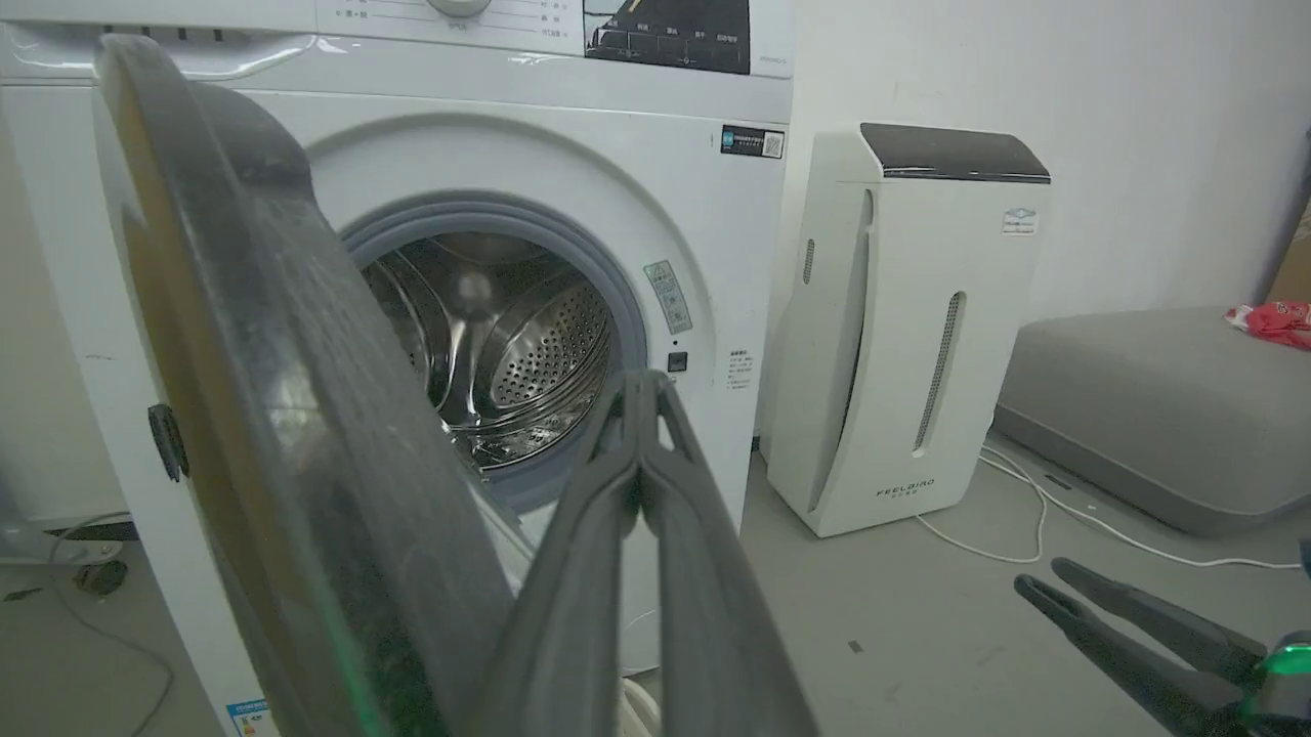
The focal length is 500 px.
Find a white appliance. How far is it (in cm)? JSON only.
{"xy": [926, 196], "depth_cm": 72.5}
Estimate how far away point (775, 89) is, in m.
0.446
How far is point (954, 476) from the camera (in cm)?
102.2
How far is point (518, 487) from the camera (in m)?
0.545
